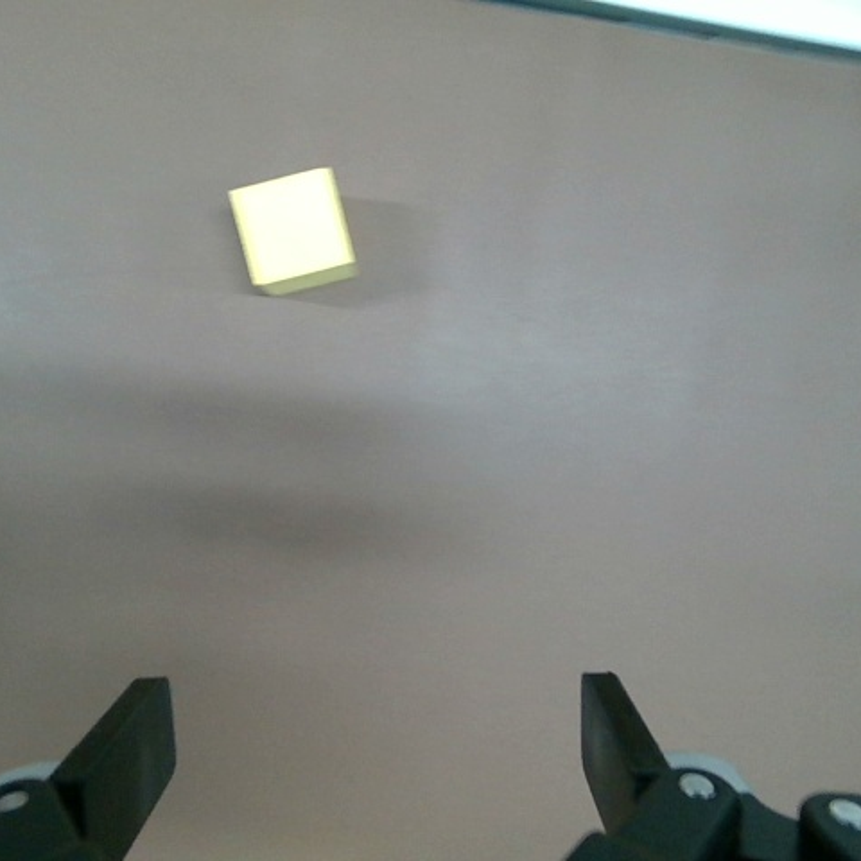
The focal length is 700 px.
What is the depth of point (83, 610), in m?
0.51
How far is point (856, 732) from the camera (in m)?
0.52
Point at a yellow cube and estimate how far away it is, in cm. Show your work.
Pixel: (289, 216)
Opposite edges: (242, 246), (343, 220)
Apparent size = √((343 − 242)² + (246 − 220)²) = 104 px
True size ≈ 6.4 cm
Distance from the camera = focal length × true size ÷ apparent size = 700 × 6.4 ÷ 104 = 43.1 cm
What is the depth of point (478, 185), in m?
0.49
